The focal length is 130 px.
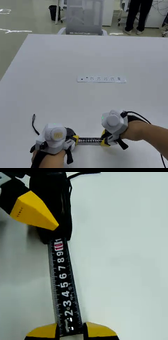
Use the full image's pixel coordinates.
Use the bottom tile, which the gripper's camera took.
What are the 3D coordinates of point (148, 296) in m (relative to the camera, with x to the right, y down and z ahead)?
(0.078, 0.046, 0.138)

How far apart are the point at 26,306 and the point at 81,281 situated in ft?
0.227

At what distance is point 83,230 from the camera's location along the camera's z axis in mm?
182

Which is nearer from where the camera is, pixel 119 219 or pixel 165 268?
pixel 165 268

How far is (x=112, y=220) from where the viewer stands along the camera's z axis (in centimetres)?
19.5

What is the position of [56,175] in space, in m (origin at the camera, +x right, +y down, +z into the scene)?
(-0.026, -0.085, 0.118)

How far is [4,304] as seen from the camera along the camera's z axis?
12.8cm

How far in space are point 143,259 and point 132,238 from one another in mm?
34

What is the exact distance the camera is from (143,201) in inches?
8.96

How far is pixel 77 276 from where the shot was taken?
149 millimetres

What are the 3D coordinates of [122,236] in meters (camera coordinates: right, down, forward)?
(0.055, -0.028, 0.180)

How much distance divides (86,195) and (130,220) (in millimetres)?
92

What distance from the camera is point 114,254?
0.164 meters

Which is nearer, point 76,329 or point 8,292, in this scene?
point 76,329

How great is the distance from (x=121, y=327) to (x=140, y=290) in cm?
4.8

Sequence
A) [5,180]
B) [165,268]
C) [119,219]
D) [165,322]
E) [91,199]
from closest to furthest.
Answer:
[5,180] → [165,322] → [165,268] → [119,219] → [91,199]

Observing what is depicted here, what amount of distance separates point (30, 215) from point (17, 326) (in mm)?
118

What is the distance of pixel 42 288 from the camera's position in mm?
140

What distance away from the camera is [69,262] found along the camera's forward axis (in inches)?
5.79

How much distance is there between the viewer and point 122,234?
0.181 m

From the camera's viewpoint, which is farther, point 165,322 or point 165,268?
point 165,268

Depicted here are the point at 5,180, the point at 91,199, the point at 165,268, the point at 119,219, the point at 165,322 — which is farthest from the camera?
the point at 91,199

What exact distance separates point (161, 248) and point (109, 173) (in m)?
0.232
